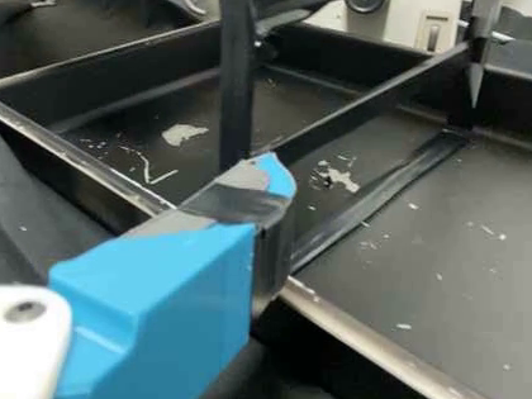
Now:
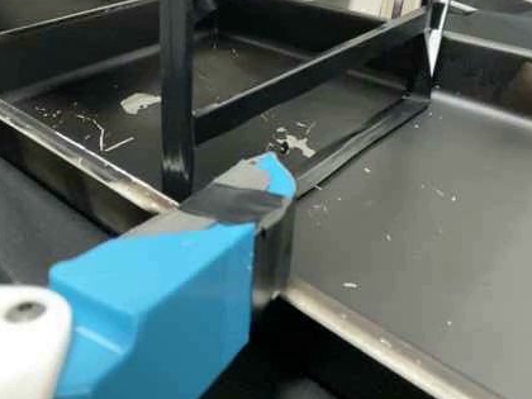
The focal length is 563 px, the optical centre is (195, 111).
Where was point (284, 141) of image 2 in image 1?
[327, 175]
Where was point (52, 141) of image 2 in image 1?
[106, 176]
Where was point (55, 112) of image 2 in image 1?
[99, 143]
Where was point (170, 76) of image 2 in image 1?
[229, 116]
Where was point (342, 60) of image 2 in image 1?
[391, 95]
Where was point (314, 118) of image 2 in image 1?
[356, 151]
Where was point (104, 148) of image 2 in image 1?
[150, 181]
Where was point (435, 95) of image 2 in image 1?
[476, 129]
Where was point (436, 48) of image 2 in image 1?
[478, 82]
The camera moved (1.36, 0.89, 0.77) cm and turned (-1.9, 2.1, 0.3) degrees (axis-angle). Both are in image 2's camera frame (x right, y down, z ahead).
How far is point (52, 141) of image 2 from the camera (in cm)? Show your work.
Same point in image 1: (106, 176)
Lens distortion: small
With the camera's turn undone = (106, 176) rotated by (1.9, -2.1, -0.3) degrees = (85, 158)
Parallax in x = 85 − 52 = 33 px
Pixels from centre = 85 − 195 = -110 px
Depth = (focal length × move right − pixels from centre × move ahead) ÷ parallax = (563 × 1.36 − (-110) × 0.77) ÷ 33 = (765.68 − (-84.7)) ÷ 33 = 850.38 ÷ 33 = 25.8 cm
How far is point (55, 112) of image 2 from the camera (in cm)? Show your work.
Same point in image 1: (99, 143)
Lens distortion: small
With the camera's turn undone = (99, 143) rotated by (1.9, -2.1, -0.3) degrees = (78, 125)
Parallax in x = 78 − 55 = 23 px
Pixels from centre = 78 − 195 = -117 px
Depth = (focal length × move right − pixels from centre × move ahead) ÷ parallax = (563 × 1.36 − (-117) × 0.77) ÷ 23 = (765.68 − (-90.09)) ÷ 23 = 855.77 ÷ 23 = 37.2 cm
